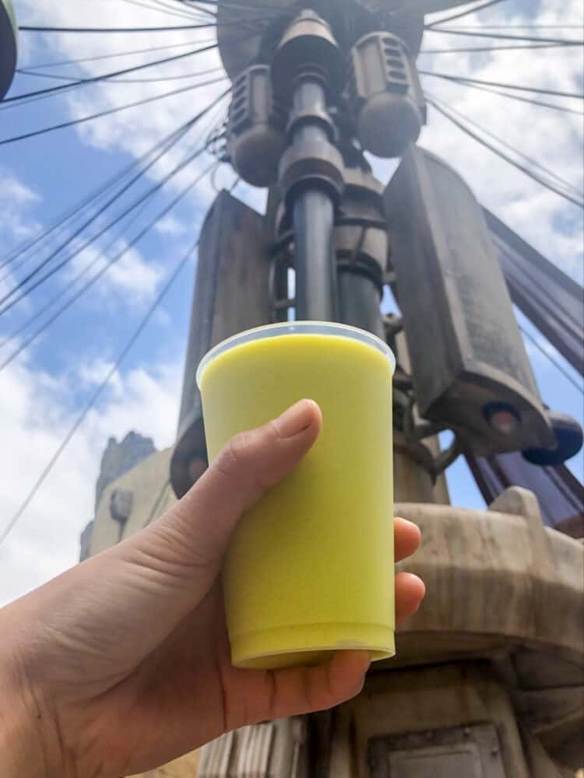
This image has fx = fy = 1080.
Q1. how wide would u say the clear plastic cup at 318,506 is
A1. 0.068 m

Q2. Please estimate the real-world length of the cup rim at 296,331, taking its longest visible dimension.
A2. 0.070 m

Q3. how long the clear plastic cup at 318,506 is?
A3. 0.126 m

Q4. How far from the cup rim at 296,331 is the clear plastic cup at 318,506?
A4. 0.069 m

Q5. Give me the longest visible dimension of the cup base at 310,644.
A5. 0.059 m

